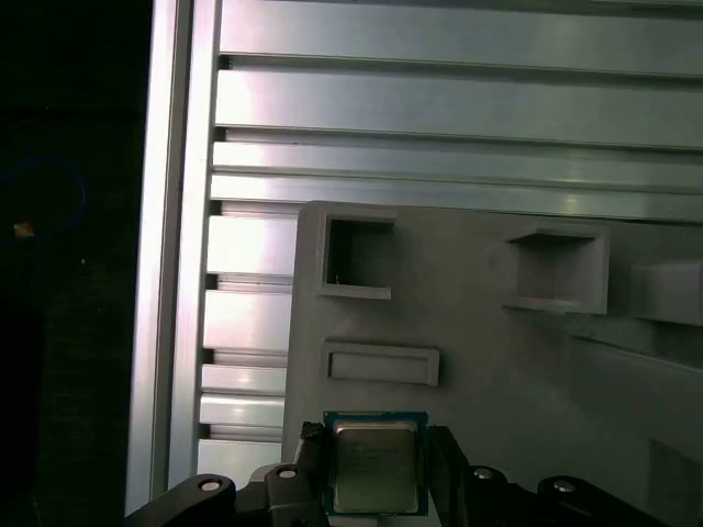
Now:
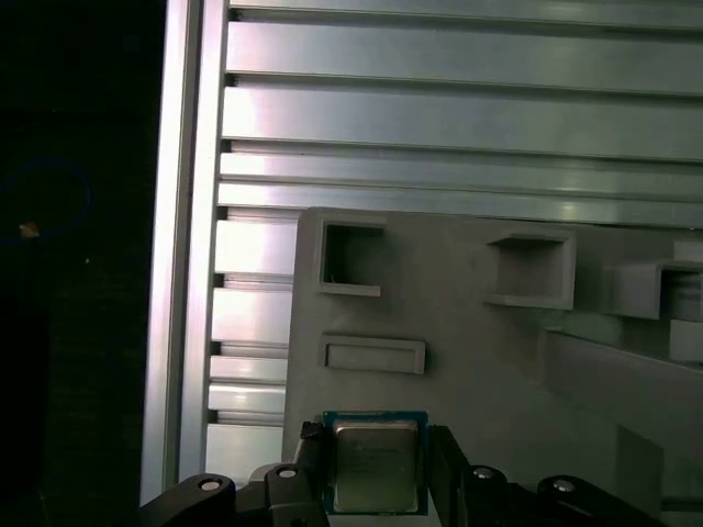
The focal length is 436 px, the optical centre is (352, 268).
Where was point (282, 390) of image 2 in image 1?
[281, 402]
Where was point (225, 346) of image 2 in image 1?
[219, 353]
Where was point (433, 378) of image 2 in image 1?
[447, 389]
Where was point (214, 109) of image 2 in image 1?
[207, 94]
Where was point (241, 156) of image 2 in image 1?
[235, 145]
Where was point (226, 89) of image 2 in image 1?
[220, 72]
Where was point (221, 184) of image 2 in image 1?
[214, 176]
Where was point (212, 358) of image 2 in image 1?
[204, 367]
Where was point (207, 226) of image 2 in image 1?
[198, 222]
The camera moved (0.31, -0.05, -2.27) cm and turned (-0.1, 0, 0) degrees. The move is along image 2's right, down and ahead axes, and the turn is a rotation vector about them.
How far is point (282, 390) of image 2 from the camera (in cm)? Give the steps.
Match in image 1: (281, 402)
Lens distortion: small
With the camera's turn undone = (281, 402) rotated by (0.1, 0, 0) degrees = (281, 401)
Parallax in y = 401 − 390 = 11 px
Pixels from centre = 401 − 268 = 133 px
Depth = (focal length × move down − pixels from centre × move ahead) ÷ parallax = (436 × (-0.05) − 133 × (-2.27)) ÷ 11 = (-21.8 − (-301.91)) ÷ 11 = 280.11 ÷ 11 = 25.5 cm
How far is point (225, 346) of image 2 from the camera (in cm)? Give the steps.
Match in image 1: (219, 353)
Lens distortion: small
With the camera's turn undone = (219, 353) rotated by (0.1, 0, 0) degrees = (219, 352)
Parallax in x = 219 − 225 = -6 px, too small to triangulate
Depth by eye ≈ 25.6 cm
